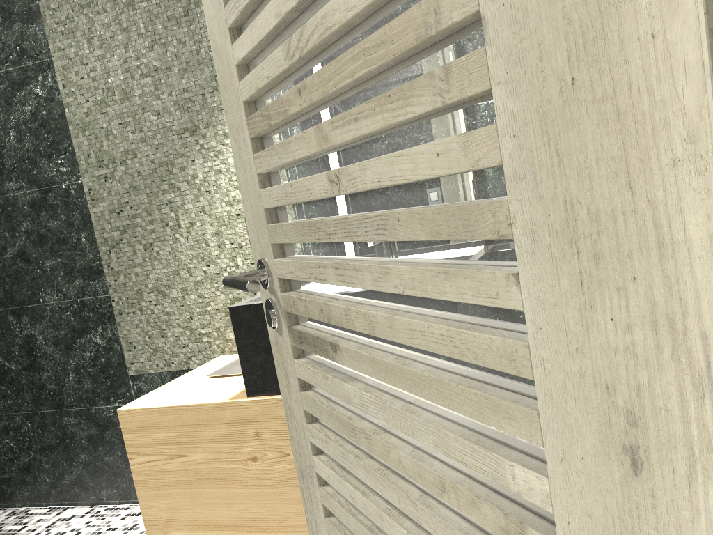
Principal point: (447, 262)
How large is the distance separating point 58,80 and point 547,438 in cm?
307

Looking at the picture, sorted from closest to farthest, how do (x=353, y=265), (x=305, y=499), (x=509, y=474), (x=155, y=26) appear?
1. (x=509, y=474)
2. (x=353, y=265)
3. (x=305, y=499)
4. (x=155, y=26)

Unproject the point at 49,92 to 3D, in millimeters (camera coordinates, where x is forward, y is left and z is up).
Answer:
(2809, 1836, 788)

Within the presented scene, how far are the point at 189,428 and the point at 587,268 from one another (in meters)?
2.05

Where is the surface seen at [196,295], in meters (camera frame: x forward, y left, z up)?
(2.80, 1.15, -0.15)

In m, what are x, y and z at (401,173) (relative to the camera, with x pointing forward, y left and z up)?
(0.68, 0.05, 0.10)

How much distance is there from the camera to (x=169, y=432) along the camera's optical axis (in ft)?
7.12

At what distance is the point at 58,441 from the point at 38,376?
35 cm

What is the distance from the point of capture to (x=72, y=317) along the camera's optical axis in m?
2.99

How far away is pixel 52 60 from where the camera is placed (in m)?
2.78

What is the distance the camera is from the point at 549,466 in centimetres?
56

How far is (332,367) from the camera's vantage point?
1.06m

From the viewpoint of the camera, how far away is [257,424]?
2078 millimetres

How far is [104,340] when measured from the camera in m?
2.96

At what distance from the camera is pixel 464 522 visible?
76 centimetres

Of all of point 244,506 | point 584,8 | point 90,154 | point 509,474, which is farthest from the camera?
point 90,154

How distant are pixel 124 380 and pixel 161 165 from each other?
3.54 feet

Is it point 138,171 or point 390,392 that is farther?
point 138,171

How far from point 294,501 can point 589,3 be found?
2051 millimetres

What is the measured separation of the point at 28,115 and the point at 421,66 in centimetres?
299

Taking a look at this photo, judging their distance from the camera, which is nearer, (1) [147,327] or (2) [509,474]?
(2) [509,474]

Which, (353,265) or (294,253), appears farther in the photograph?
(294,253)

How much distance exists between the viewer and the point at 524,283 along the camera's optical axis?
1.76ft
